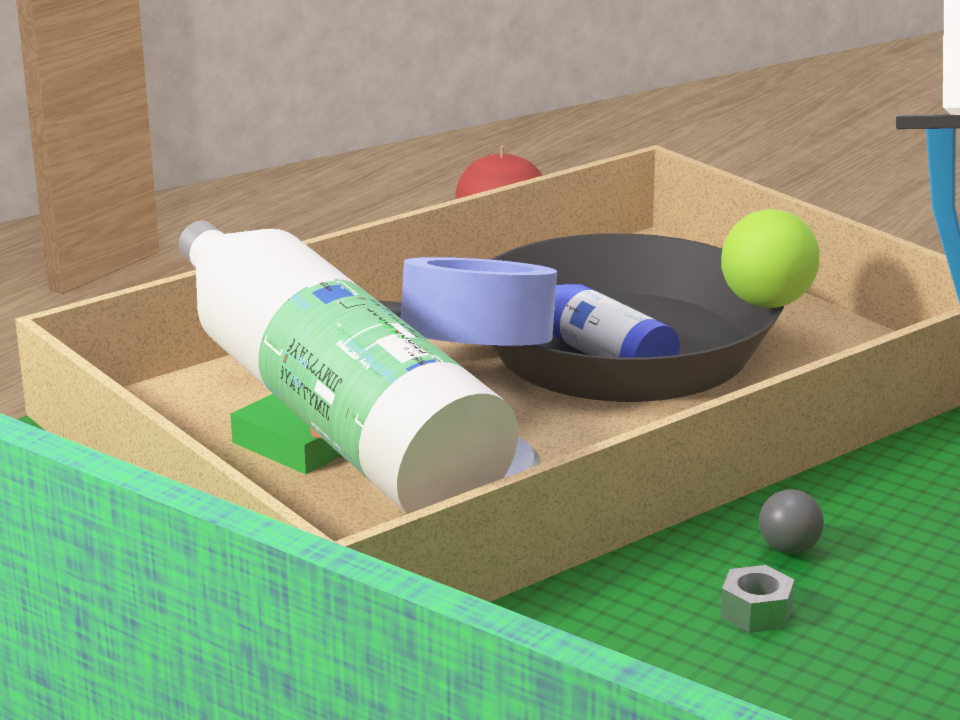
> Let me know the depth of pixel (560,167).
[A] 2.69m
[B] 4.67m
B
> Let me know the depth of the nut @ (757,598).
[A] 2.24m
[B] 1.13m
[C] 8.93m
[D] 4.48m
B
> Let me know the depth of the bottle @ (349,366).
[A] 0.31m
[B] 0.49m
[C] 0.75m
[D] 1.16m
D
